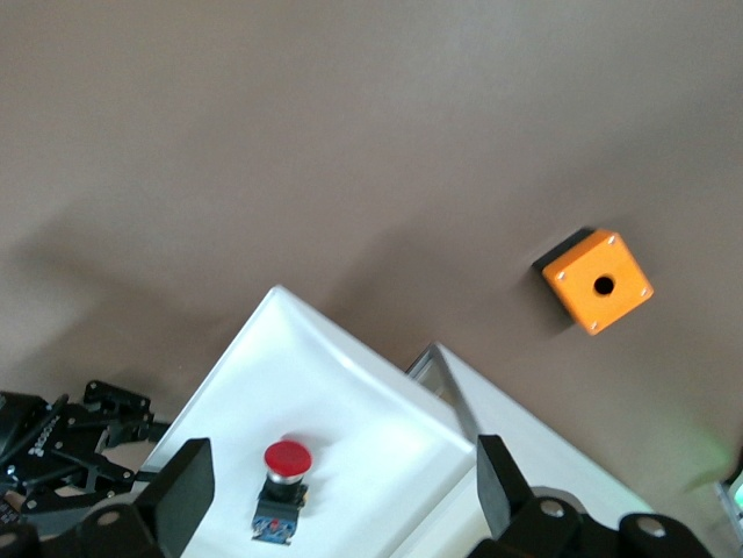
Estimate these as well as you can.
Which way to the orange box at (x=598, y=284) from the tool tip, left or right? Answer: Right for the orange box at (x=598, y=284).
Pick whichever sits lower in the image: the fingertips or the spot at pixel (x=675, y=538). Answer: The spot at pixel (x=675, y=538) is lower in the image.
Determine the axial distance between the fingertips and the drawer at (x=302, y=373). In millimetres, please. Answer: Around 197 mm to go.
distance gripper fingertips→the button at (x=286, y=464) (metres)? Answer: Distance is 0.210 m.
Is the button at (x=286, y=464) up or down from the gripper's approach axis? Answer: It's down.
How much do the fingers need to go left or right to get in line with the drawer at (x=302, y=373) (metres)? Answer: 0.045 m to the left, more or less.
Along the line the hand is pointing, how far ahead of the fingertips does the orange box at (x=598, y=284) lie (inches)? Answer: It's 11.1 in.
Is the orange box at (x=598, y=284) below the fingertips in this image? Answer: No.
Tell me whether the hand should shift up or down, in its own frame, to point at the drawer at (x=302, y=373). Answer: The gripper should go down.
